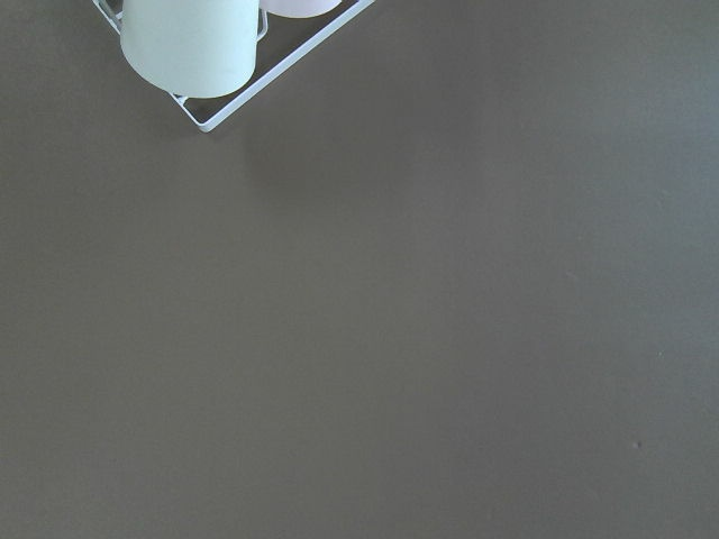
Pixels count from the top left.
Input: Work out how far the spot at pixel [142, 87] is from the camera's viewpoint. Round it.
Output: 38 cm.
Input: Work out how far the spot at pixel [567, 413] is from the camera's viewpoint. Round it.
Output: 39 cm.
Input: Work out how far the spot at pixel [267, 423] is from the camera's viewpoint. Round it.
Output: 37 cm.
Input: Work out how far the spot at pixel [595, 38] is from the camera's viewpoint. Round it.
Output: 41 cm.
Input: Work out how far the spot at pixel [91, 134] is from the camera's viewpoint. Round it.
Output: 37 cm.
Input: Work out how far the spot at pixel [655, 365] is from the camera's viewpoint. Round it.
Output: 40 cm.
